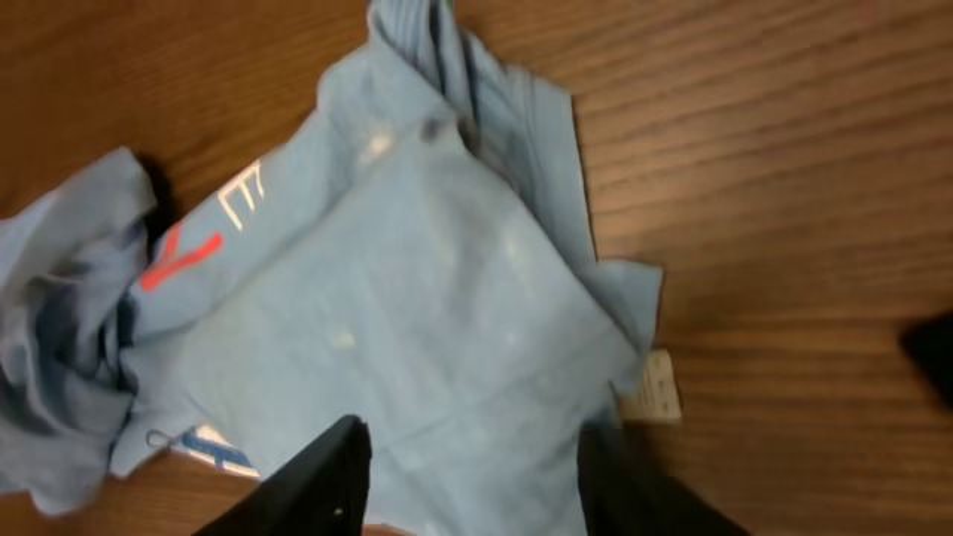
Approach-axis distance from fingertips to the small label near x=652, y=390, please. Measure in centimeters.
About 8.2 centimetres, forward only.
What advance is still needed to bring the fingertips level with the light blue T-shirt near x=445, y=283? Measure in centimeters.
Looks like 9.7 centimetres.
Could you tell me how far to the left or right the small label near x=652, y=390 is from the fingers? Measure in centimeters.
7.1 centimetres right, approximately.
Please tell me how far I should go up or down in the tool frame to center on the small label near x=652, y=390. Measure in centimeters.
Shift 5.3 centimetres down.
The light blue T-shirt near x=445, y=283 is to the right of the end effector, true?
no
